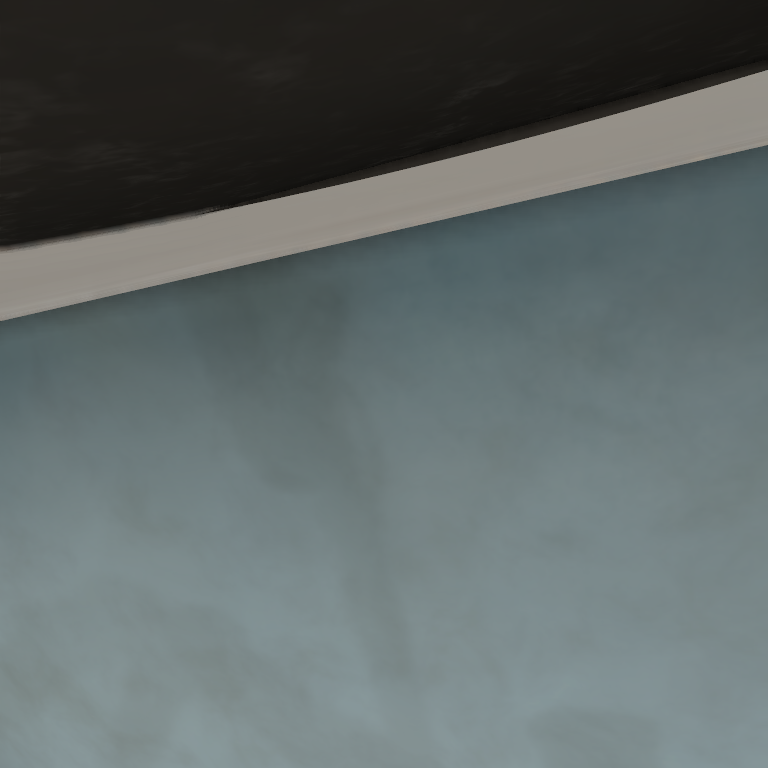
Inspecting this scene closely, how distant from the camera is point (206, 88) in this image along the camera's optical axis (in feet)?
1.007

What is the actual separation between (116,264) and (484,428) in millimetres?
783

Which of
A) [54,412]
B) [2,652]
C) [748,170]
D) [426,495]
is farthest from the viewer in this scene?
[2,652]

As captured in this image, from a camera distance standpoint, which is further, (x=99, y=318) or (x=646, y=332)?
(x=99, y=318)

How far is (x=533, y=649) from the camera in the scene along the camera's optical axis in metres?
0.902

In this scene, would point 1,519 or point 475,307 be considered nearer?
point 475,307

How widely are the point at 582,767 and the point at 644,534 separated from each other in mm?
502

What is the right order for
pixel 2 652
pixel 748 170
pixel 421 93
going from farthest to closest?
pixel 2 652 > pixel 748 170 > pixel 421 93

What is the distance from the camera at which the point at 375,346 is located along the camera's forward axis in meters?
0.800

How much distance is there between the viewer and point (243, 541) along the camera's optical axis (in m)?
0.996

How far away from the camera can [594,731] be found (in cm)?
92.4

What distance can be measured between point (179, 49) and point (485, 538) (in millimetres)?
779

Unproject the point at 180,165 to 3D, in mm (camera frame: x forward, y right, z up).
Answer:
(495, -191, 205)

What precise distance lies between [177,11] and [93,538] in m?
1.135

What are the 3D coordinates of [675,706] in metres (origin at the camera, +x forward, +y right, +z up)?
(0.865, 0.478, -0.529)

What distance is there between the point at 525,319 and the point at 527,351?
0.151 ft

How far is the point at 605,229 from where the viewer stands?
669 mm

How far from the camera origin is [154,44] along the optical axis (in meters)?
0.236

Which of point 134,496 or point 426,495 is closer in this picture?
point 426,495

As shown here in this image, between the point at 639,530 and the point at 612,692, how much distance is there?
1.046 ft

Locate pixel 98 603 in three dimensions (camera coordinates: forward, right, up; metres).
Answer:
(1.165, -0.630, -0.485)

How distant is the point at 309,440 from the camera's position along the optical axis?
0.885 meters

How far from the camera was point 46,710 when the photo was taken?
1.355 meters
